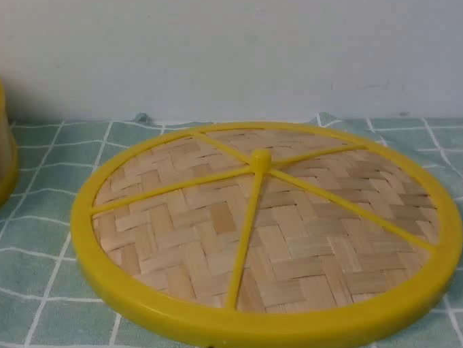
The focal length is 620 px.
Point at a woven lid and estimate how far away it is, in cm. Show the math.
Pixel: (277, 253)
Endpoints: (72, 239), (462, 239)
Span in the image = 462 - 72 = 390 px
Real span ≈ 23.9 cm
Depth = focal length · real span / span in the image = 620 · 23.9 / 390 = 38.0 cm
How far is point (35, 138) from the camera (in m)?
0.546
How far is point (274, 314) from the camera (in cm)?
32.6
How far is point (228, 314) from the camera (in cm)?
32.6
